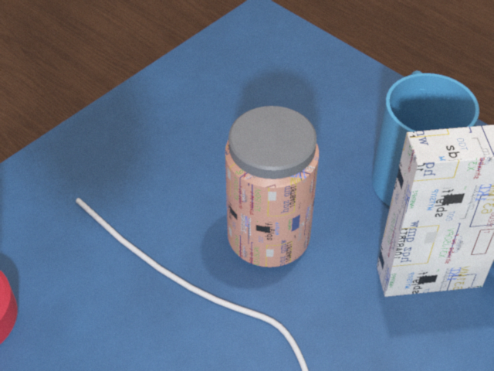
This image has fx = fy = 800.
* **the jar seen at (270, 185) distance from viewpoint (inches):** 25.5
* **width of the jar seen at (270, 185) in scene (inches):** 3.0
